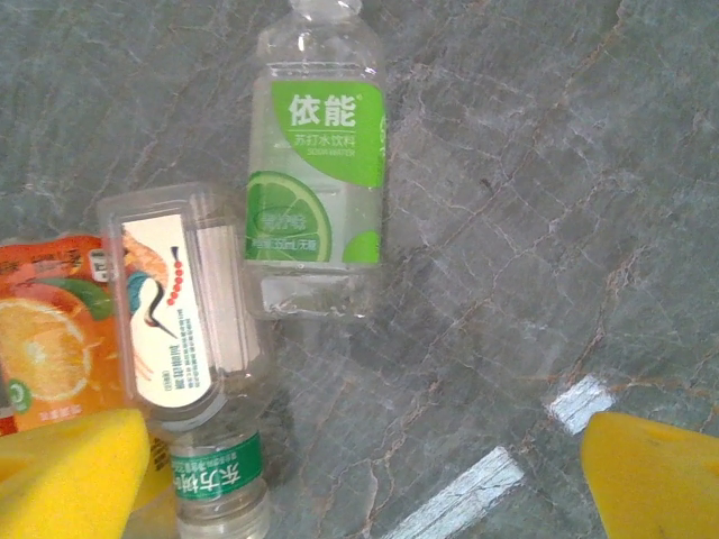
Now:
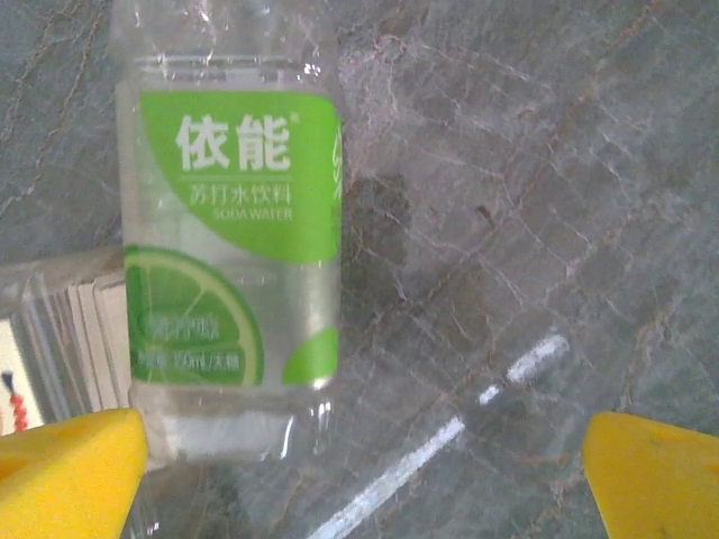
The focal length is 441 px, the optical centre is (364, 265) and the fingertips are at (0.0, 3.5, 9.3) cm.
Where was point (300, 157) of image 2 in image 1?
[361, 119]
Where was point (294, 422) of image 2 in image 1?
[349, 292]
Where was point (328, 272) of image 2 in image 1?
[375, 194]
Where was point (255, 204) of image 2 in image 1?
[333, 146]
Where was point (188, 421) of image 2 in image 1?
[279, 286]
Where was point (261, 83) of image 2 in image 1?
[340, 77]
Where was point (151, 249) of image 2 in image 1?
[268, 173]
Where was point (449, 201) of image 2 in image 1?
[461, 175]
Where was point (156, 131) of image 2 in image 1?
[278, 104]
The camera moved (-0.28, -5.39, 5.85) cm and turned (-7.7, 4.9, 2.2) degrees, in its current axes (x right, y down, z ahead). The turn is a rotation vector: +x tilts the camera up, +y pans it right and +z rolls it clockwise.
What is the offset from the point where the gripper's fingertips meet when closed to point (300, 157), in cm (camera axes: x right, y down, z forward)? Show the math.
Same point in image 1: (361, 119)
Lens distortion: small
Without the rotation = (361, 119) rotated by (7.7, -4.9, -2.2) degrees = (315, 50)
Parallax in y = 50 − 157 = -107 px
Pixels from centre = 50 − 265 = -215 px
Depth = (focal length × move down − pixels from centre × move ahead) ÷ parallax = (441 × (-5.39) − (-215) × 5.85) ÷ (-107) = (-2376.99 − (-1257.75)) ÷ (-107) = -1119.24 ÷ (-107) = 10.5 cm
Right of the camera = (x − centre x) × depth ÷ focal length = (300 − 364) × 10.5 ÷ 441 = -1.5 cm
Down from the camera = (y − centre y) × depth ÷ focal length = (157 − 265) × 10.5 ÷ 441 = -2.6 cm
From the fingertips = (right, down, depth) − fingertips = (-1.5, -2.6, 10.5) − (0.0, 3.5, 9.3) = (-1.5, -6.1, 1.2) cm
Between the fingers? no
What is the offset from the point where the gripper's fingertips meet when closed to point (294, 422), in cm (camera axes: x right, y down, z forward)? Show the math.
Same point in image 1: (349, 292)
Lens distortion: small
Without the rotation = (349, 292) rotated by (7.7, -4.9, -2.2) degrees = (311, 234)
Parallax in y = 234 − 422 = -188 px
Pixels from centre = 234 − 265 = -31 px
Depth = (focal length × move down − pixels from centre × move ahead) ÷ parallax = (441 × (-5.39) − (-31) × 5.85) ÷ (-188) = (-2376.99 − (-181.35)) ÷ (-188) = -2195.64 ÷ (-188) = 11.7 cm
Right of the camera = (x − centre x) × depth ÷ focal length = (294 − 364) × 11.7 ÷ 441 = -1.9 cm
Down from the camera = (y − centre y) × depth ÷ focal length = (422 − 265) × 11.7 ÷ 441 = 4.2 cm
From the fingertips = (right, down, depth) − fingertips = (-1.9, 4.2, 11.7) − (0.0, 3.5, 9.3) = (-1.9, 0.7, 2.4) cm
Between the fingers? no
